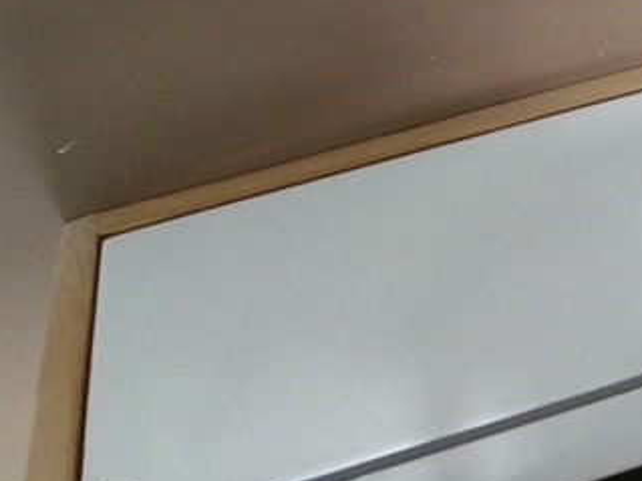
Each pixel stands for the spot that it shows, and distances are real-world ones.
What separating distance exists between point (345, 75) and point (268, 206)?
4.5 cm

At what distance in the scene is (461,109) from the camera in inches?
9.72

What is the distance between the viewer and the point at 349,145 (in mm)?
249

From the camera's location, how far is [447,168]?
9.17 inches

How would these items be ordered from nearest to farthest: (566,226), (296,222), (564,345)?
(564,345), (566,226), (296,222)

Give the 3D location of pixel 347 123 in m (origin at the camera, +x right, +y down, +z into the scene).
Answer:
(0.009, -0.037, 0.244)

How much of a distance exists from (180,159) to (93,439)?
88mm

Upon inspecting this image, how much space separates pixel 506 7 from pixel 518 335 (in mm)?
101

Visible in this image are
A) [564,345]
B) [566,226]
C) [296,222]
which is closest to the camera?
[564,345]

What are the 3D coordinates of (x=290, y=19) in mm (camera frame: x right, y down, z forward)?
(-8, -62, 218)

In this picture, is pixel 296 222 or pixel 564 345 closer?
pixel 564 345

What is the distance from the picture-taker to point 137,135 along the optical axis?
23.4cm

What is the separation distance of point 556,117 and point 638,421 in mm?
113

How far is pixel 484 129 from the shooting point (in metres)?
0.24

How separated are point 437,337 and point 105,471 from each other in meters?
0.08

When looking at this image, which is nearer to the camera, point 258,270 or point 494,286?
point 494,286

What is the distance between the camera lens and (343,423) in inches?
7.06

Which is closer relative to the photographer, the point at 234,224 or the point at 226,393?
the point at 226,393

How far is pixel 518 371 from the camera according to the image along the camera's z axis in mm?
177

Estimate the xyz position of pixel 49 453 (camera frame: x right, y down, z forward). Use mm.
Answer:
(-62, 49, 192)

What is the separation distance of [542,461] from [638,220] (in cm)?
7.7

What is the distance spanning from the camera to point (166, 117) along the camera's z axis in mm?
232

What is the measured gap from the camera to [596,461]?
15.3 centimetres
